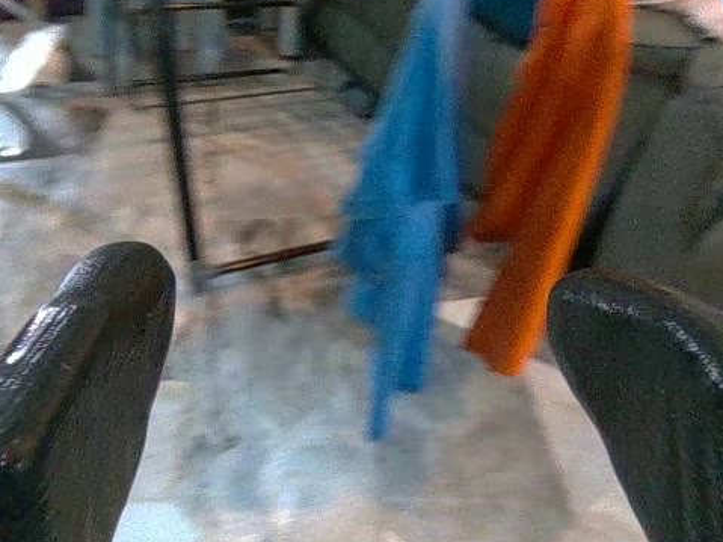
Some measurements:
**Point (518, 311) vs point (455, 432): is the first one farther from the camera? True or false?**
False

**Am I right that point (267, 494) is closer to the camera than point (643, 462), or not? True or false?**
False

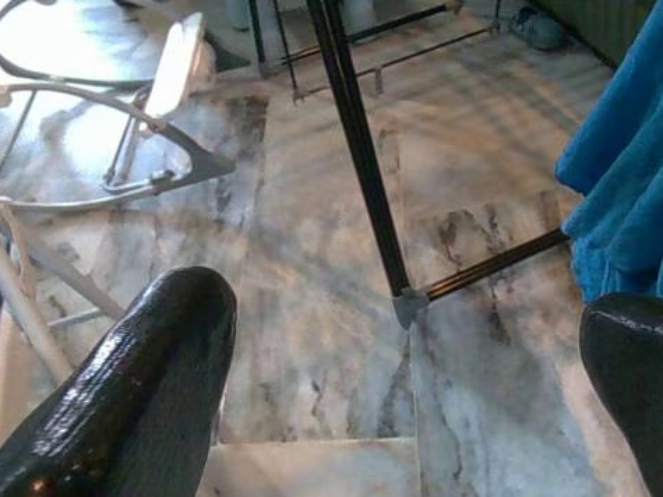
**Point (553, 281) vs point (330, 56): is the first one farther from the camera? True or false?**
True

**Am I right that point (338, 448) is closer to the camera than point (129, 204), or not? True or false?**
True

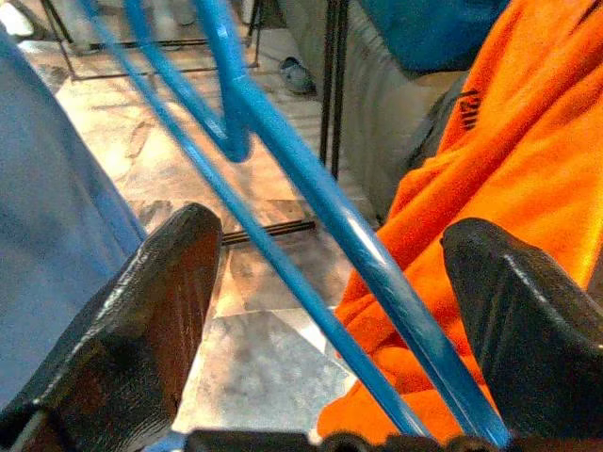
**Point (297, 330) vs point (165, 180): is the first one farther from the camera? True or false?**
False

**Am I right that point (371, 129) is closer to the camera than point (529, 431), or not? True or false?**
False

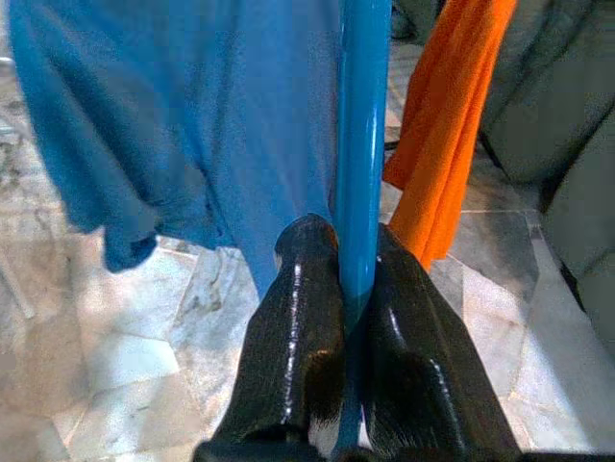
**Point (207, 371) vs point (362, 281): is the first one farther from the camera? True or false?**
True

